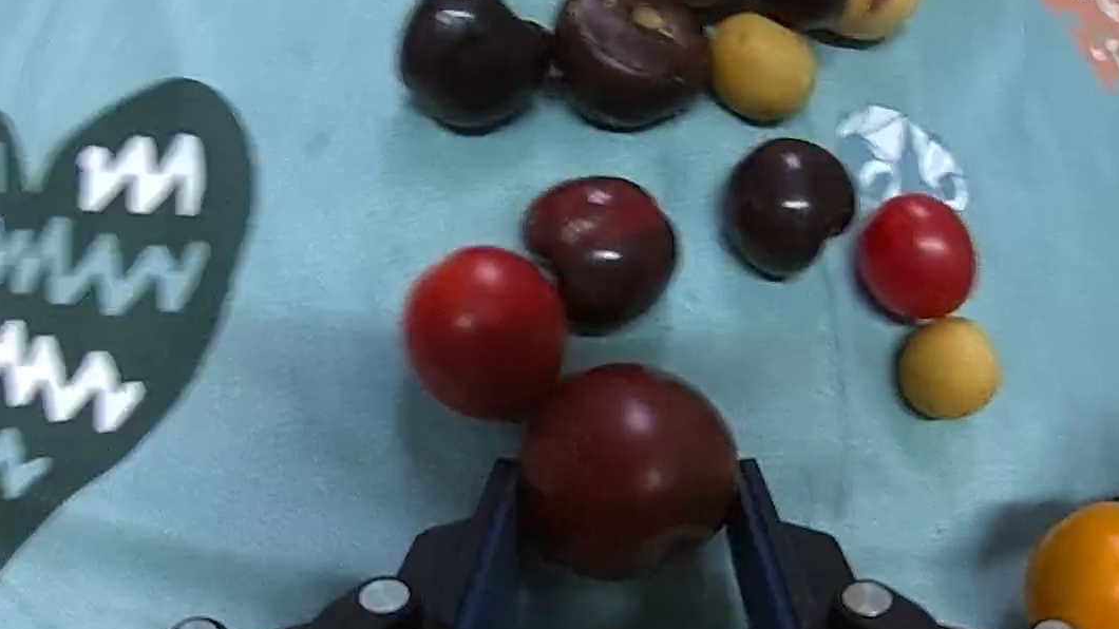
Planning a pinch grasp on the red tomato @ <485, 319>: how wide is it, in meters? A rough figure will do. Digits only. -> 0.03
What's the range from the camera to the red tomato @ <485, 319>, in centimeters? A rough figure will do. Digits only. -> 11
